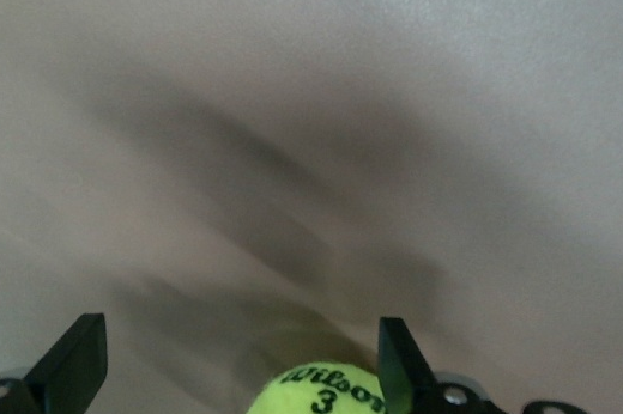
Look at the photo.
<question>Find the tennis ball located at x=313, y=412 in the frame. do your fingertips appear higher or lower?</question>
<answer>higher</answer>
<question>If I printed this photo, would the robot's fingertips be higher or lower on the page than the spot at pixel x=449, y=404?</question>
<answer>higher</answer>
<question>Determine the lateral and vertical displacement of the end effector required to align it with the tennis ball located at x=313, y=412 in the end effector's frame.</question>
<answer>0.9 inches to the right, 0.7 inches down</answer>
